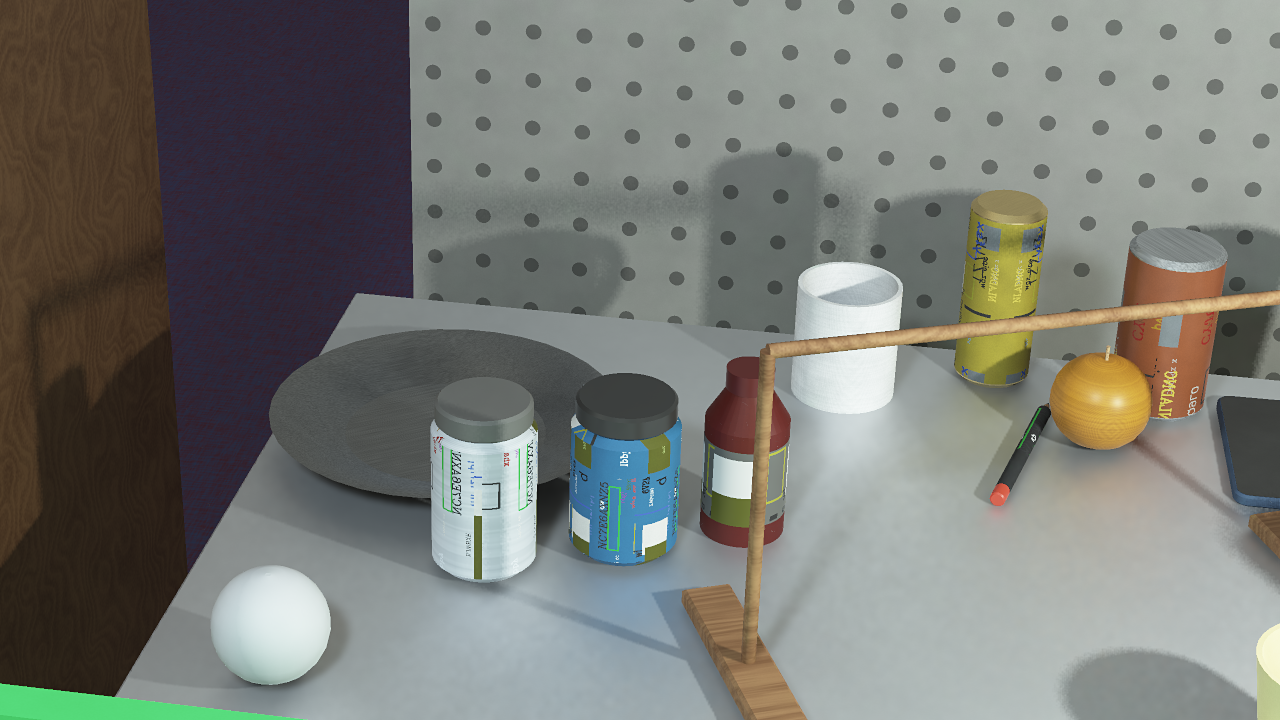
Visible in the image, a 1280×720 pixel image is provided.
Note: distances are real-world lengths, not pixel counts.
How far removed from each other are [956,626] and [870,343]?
227 millimetres

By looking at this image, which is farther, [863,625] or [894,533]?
[894,533]

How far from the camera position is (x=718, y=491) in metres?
1.427

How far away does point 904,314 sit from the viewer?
1.929 meters

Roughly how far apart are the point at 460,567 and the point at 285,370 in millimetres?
2021

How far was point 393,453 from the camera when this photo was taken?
1.521m

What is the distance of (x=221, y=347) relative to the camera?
11.218 feet

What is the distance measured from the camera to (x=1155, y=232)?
5.208 feet

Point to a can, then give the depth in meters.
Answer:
(1172, 339), 1.567 meters

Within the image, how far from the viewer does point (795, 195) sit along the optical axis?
1895 millimetres

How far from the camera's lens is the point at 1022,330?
1253mm

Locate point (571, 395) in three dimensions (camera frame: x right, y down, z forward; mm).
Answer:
(-47, 24, 1581)

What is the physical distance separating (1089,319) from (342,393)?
55.4 centimetres

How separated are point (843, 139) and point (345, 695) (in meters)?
0.760

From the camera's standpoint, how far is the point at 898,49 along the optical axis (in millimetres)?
1825

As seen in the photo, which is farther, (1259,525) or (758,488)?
(1259,525)

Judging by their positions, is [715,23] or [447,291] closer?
[715,23]

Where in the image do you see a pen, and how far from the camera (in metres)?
(1020, 455), 1.533 metres

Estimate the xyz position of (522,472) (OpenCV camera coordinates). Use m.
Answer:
(-0.070, 0.067, 1.364)
